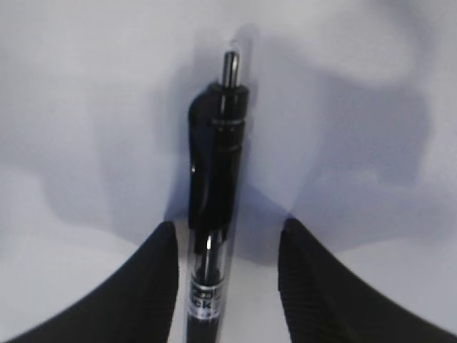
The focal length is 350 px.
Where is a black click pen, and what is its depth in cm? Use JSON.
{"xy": [218, 110], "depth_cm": 9.0}
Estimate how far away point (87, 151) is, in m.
0.108
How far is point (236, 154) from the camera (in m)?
0.098
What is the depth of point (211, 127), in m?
0.092
